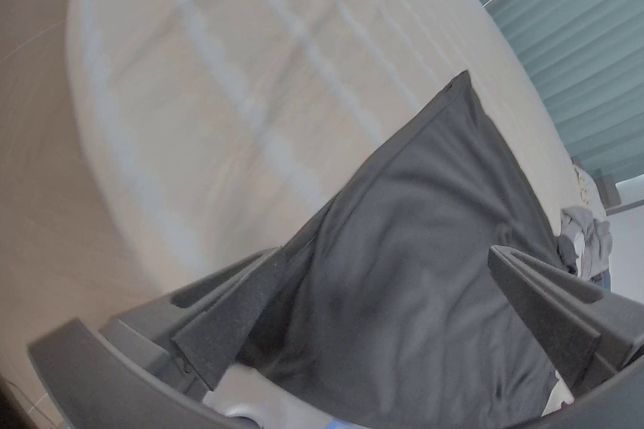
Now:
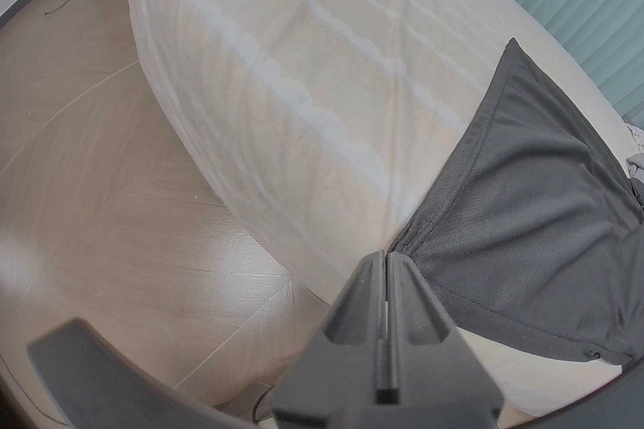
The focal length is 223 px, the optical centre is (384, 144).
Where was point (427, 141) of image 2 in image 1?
[258, 219]
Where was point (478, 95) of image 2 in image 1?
[371, 149]
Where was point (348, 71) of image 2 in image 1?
[186, 115]
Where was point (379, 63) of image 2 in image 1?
[235, 103]
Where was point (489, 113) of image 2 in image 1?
[372, 179]
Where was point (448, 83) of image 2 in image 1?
[328, 134]
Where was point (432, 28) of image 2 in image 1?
[350, 50]
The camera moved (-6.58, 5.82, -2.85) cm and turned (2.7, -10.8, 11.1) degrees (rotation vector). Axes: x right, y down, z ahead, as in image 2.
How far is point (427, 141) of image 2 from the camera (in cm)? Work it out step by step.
In image 1: (258, 219)
Lens distortion: too large to triangulate
Depth by eye ≈ 14.3 cm
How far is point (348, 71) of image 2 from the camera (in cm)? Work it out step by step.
In image 1: (186, 115)
Lens distortion: too large to triangulate
Depth by eye ≈ 14.6 cm
